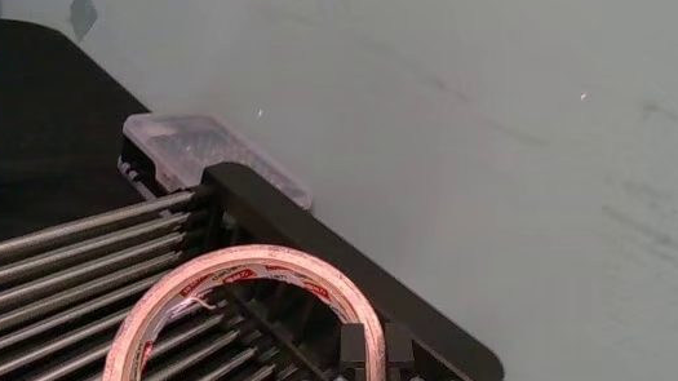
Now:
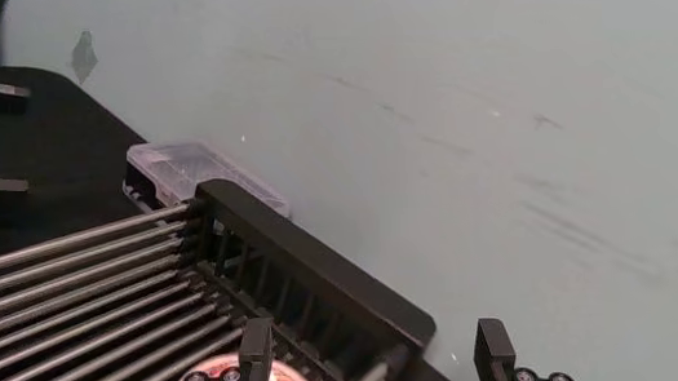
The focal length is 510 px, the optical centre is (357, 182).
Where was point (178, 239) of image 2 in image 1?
[180, 234]
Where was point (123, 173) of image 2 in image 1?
[118, 148]
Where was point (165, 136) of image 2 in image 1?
[171, 105]
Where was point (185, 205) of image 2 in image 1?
[189, 194]
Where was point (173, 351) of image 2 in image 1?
[171, 376]
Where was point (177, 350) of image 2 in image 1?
[176, 375]
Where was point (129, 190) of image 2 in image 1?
[125, 168]
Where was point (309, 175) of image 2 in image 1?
[336, 159]
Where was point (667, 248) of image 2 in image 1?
out of view
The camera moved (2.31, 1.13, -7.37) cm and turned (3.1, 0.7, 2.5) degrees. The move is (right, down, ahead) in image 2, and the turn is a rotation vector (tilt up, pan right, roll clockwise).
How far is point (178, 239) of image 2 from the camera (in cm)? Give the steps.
Match in image 1: (180, 234)
Lens distortion: small
Corrected for the turn = (180, 234) rotated by (-3.1, -0.7, -2.5) degrees = (175, 270)
Shift in y = 270 − 239 = 31 px
Pixels from centre = 270 − 182 = 88 px
Depth = (focal length × move down − pixels from centre × move ahead) ÷ shift = (510 × 1.13 − 88 × (-7.37)) ÷ 31 = (576.3 − (-648.56)) ÷ 31 = 1224.86 ÷ 31 = 39.5 cm
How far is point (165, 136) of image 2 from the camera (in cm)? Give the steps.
Match in image 1: (171, 105)
Lens distortion: small
Corrected for the turn = (171, 105) rotated by (-3.1, -0.7, -2.5) degrees = (163, 141)
Shift in y = 141 − 136 = 5 px, too small to triangulate
Depth by eye ≈ 62.9 cm
